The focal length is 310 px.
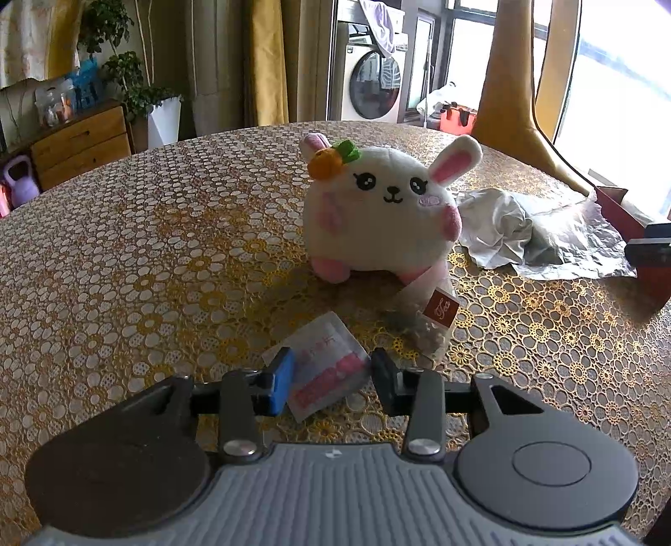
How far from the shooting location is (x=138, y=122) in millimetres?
1179

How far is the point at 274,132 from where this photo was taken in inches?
19.57

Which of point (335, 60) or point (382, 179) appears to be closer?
point (382, 179)

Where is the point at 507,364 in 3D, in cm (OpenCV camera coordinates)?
(11.7, 5.7, 18.1)

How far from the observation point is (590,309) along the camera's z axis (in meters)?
0.221

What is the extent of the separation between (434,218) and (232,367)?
15.1cm

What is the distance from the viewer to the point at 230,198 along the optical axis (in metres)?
0.315

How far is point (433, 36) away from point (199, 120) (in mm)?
1994

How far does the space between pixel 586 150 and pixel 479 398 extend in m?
2.701

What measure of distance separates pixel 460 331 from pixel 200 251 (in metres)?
0.214

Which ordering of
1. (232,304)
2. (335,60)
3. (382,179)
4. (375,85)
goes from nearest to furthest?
(382,179), (232,304), (335,60), (375,85)

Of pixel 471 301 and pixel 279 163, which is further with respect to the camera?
pixel 279 163

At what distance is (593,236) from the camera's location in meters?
0.244

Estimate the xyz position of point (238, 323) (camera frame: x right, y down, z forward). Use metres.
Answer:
(-0.061, 0.029, 0.197)

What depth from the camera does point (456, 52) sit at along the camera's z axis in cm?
205.3

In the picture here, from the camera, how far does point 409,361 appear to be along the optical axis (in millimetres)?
182

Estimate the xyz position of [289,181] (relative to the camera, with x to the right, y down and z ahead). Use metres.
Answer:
(-0.050, -0.113, 0.349)

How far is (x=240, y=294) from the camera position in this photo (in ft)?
0.709

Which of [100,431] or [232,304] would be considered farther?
[232,304]

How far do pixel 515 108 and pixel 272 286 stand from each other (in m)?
0.845

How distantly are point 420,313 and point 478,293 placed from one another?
0.078 meters

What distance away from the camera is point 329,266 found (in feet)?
0.690

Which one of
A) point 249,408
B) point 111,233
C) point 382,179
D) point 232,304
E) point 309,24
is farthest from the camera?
point 309,24
